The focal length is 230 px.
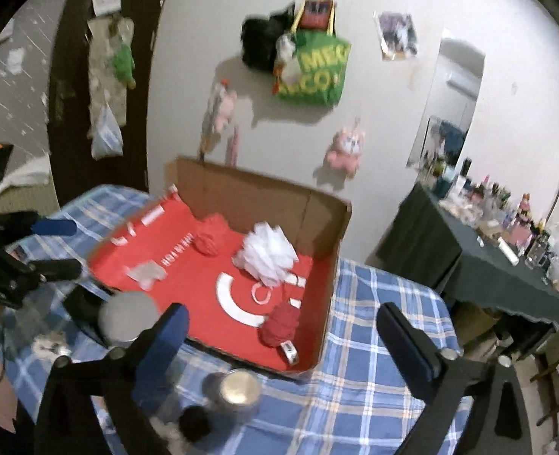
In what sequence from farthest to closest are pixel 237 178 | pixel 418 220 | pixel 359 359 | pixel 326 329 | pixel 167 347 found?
pixel 418 220 → pixel 237 178 → pixel 359 359 → pixel 326 329 → pixel 167 347

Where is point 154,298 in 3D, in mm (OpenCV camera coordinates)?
(-188, 105, 302)

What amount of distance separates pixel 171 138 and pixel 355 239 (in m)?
1.411

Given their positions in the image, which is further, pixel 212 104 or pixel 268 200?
pixel 212 104

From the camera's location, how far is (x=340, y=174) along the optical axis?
4.058ft

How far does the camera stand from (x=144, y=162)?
59.75 inches

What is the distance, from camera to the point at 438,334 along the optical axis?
0.319 m

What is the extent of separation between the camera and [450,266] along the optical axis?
0.603 meters

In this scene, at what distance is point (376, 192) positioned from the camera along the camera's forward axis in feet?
4.019

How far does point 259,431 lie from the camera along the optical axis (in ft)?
0.601

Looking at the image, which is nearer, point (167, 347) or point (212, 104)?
point (167, 347)

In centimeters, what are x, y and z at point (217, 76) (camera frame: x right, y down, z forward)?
(-36.2, -89.0, 112.5)

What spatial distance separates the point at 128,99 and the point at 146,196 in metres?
1.143

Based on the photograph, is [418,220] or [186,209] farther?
[418,220]

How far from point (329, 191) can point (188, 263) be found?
1.057 m

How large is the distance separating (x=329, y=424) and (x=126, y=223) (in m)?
0.432

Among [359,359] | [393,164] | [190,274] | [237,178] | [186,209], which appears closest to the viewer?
[359,359]

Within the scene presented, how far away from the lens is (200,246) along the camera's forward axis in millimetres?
396

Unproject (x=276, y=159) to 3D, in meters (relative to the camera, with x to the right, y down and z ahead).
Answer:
(-0.018, -0.393, 1.295)

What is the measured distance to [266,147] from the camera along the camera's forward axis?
1.278m

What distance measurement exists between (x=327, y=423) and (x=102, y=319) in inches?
10.56

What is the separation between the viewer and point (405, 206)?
1.166 meters

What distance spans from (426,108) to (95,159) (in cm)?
188.3
